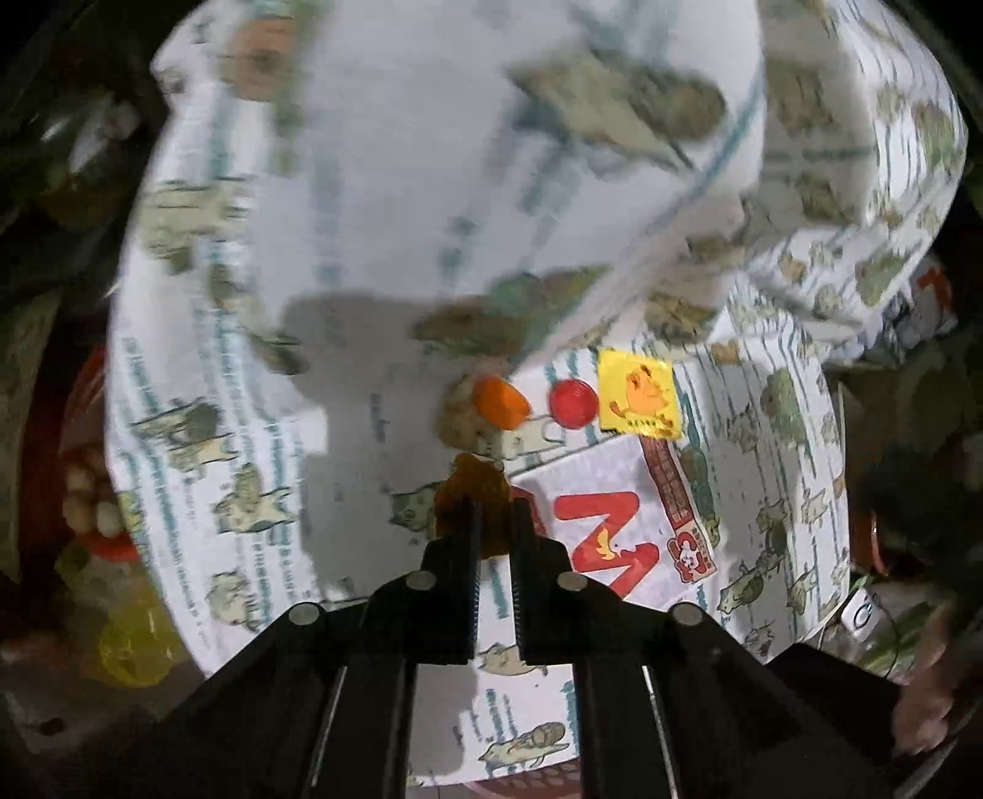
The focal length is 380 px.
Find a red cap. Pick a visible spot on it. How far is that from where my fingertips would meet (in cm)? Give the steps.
Where the fingertips would meet: pixel (488, 507), depth ≈ 13.1 cm
Red cap: pixel (572, 403), depth ≈ 22.2 cm
Forward = object depth - fingertip depth = 22.2 - 13.1 = 9.1 cm
Right of the fingertips ≈ 5.0 cm
Down from the fingertips ≈ -3.8 cm
Total distance = √(forward² + right² + down²) = √(9.1² + 5.0² + (-3.8)²) = 11.1 cm
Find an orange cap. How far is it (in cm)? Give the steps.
Pixel: (501, 403)
Edge pixels: (475, 380), (520, 424)
Apparent size = √((520 - 475)² + (424 - 380)²) = 63 px
True size ≈ 3.4 cm
Distance from the camera = focal length · true size / apparent size = 380 · 3.4 / 63 = 20.5 cm
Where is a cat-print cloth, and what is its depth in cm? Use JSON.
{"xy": [380, 203], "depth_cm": 6.6}
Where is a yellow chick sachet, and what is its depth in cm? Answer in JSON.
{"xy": [639, 394], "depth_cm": 23.2}
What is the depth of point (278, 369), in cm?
12.4
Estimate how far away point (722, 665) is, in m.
0.047
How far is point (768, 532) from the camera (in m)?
0.224
